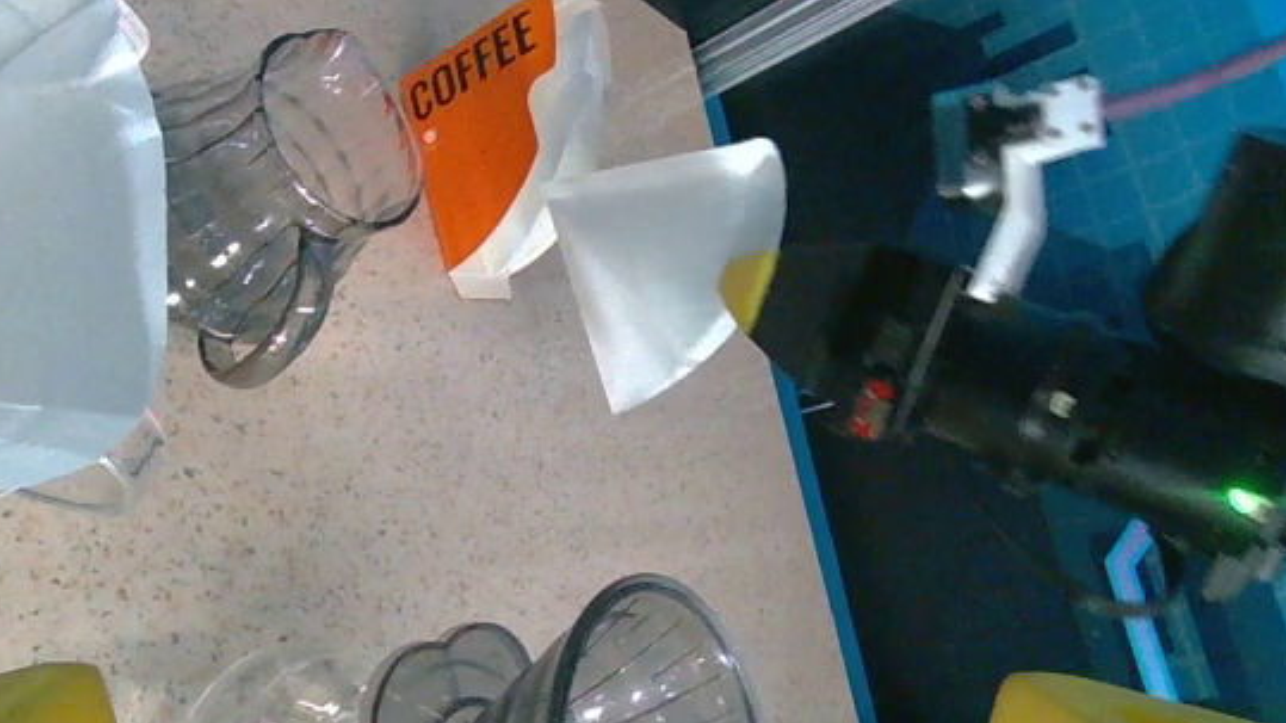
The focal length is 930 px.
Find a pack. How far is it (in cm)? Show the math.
Position in the image: (483, 130)
Edge pixels: (494, 18), (546, 248)
Span in the image = sqrt((546 - 494)^2 + (248 - 18)^2) = 236 px
Actual span ≈ 12.2 cm
Distance from the camera = focal length * actual span / span in the image = 930 * 12.2 / 236 = 48.1 cm
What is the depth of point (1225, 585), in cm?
28.2
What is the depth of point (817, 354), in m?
0.344
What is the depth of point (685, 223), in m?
0.396
